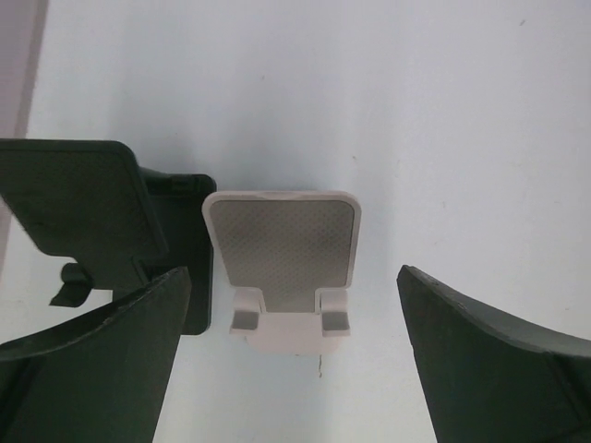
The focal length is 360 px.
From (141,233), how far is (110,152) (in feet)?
0.144

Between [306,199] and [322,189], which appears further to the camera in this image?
[322,189]

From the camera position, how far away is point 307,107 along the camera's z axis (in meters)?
0.273

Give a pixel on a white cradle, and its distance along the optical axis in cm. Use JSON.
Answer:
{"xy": [282, 268], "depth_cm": 17.7}

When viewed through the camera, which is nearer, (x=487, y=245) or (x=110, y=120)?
(x=487, y=245)

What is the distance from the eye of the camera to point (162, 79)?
0.281m

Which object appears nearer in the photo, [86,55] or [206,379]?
[206,379]

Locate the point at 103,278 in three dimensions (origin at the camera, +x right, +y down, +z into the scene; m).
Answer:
(-0.108, 0.030, 0.199)

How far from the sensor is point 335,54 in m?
0.276

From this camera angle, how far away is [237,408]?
0.834 ft

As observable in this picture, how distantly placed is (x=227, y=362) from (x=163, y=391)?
14.3 cm

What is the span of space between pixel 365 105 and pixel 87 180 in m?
0.195

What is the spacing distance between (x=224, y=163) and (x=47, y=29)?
18.8 centimetres

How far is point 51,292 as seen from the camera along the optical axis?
0.881 ft

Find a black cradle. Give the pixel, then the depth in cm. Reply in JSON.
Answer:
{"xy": [102, 218], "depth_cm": 17.1}

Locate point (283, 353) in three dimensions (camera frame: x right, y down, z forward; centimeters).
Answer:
(-1.1, 9.1, 25.6)

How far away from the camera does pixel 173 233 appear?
0.856 feet

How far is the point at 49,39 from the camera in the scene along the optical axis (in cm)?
29.0

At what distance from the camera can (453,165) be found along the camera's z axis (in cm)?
26.3
